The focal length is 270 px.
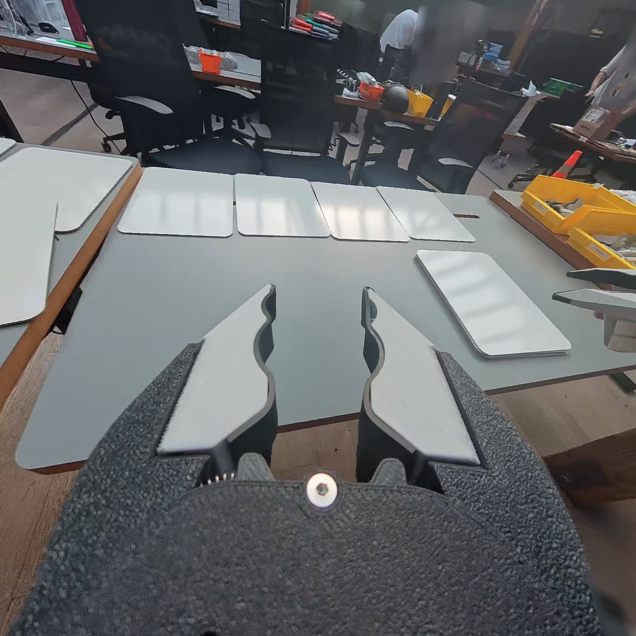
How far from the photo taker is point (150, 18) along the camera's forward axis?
119.6 cm

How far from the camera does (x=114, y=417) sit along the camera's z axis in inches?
13.06

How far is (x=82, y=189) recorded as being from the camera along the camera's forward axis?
0.565m

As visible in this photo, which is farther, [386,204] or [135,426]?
[386,204]

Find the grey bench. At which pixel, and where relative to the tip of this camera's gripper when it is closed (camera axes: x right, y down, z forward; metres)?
[206, 293], offset (-0.204, -0.031, 0.335)

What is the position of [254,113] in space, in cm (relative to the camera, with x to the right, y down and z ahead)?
(-36.1, -116.2, 151.8)

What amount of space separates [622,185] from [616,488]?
13.611 feet

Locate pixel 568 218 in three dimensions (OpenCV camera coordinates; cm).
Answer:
(76.5, -30.4, 81.4)

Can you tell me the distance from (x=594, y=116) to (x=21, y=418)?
14.544 ft

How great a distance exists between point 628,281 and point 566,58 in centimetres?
700.6

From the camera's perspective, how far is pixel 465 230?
2.757ft

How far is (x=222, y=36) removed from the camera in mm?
3256

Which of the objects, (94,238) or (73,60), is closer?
(94,238)

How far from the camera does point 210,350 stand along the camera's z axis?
0.302 feet

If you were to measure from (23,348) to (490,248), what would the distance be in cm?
102.9

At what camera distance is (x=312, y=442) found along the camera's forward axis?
104.5 centimetres

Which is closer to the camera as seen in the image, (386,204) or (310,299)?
(310,299)

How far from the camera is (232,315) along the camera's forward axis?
0.362 feet
